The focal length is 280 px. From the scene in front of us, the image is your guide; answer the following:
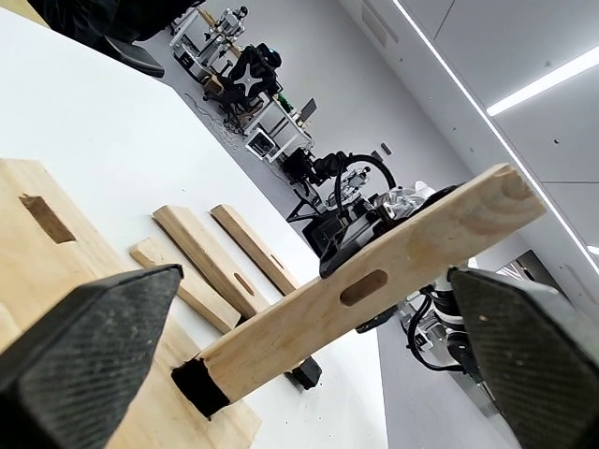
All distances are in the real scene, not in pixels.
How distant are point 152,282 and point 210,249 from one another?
0.784ft

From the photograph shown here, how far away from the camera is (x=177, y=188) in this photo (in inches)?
14.34

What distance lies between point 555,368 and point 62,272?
0.211m

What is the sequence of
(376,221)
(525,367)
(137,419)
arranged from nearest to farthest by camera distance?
(525,367) → (137,419) → (376,221)

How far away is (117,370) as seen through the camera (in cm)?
6.1

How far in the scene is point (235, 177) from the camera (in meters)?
0.565

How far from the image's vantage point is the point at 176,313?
0.235 metres

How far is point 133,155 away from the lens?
329mm

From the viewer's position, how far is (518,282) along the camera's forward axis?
0.064 meters

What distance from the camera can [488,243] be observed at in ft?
0.524

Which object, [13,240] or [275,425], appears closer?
[13,240]

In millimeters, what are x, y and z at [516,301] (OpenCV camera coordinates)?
(44, 12, 60)

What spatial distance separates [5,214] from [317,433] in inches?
11.74

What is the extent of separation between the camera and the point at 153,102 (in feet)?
1.536

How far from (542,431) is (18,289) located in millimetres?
203

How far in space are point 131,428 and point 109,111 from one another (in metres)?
0.363

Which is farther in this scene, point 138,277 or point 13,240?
point 13,240

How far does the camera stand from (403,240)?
16.2cm

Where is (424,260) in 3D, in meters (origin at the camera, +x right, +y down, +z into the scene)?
(0.067, 0.008, 0.165)

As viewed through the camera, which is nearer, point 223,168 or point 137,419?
point 137,419

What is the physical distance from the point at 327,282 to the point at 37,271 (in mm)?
155

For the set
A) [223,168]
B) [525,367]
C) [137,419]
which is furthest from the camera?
[223,168]

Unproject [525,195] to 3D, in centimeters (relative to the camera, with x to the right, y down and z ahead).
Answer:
(11.5, -2.8, 15.2)
